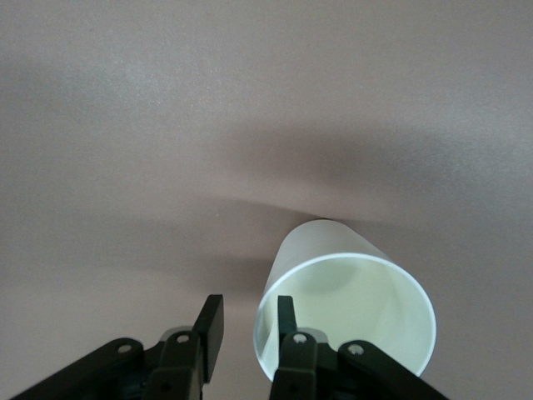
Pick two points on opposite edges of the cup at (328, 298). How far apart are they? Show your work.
True span ≈ 7.0 cm
Endpoints: (260, 301), (427, 295)
Span in pixels = √((427 - 260)² + (301 - 295)²) = 167 px
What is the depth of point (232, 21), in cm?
18.2
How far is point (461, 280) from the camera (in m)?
0.220
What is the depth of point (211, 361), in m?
0.131
